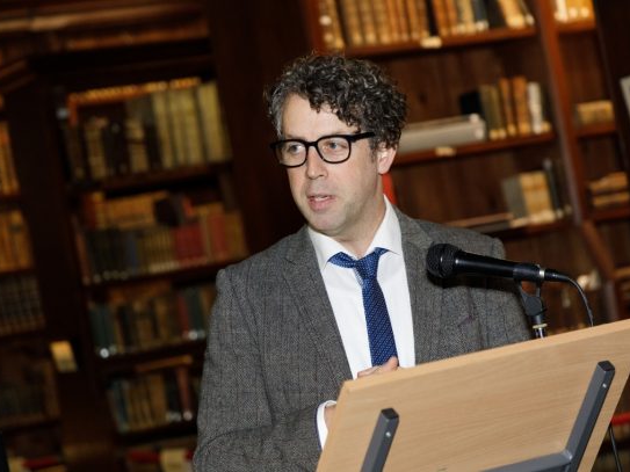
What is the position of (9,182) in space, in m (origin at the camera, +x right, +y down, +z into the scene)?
(-1.78, -0.31, 11.54)

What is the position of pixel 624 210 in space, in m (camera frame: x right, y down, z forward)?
(1.38, -0.11, 8.86)

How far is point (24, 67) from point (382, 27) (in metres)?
2.13

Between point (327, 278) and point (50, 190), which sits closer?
point (327, 278)

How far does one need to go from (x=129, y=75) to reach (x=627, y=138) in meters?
3.45

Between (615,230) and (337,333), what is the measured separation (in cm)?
613

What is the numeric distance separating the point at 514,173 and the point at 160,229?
195 cm

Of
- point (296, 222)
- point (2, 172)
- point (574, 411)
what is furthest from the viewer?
point (2, 172)

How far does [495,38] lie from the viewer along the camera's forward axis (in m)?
8.70

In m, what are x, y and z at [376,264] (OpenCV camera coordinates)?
(0.11, 0.05, 3.69)

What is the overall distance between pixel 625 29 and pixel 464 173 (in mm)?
2155

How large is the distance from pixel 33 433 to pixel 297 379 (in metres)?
8.67

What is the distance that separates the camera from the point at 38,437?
1200 cm

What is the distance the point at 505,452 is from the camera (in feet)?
9.54

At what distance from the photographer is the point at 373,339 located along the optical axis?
359cm

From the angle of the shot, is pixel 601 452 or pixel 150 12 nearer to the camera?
pixel 601 452

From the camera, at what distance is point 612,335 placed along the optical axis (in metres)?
2.89

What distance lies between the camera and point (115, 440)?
970cm

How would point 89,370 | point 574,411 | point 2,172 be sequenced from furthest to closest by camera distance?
point 2,172
point 89,370
point 574,411

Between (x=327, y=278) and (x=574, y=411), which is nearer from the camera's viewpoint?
(x=574, y=411)

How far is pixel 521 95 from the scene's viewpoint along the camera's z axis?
8752 millimetres

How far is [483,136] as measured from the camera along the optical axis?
8573 millimetres

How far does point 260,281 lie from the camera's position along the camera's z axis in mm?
3696
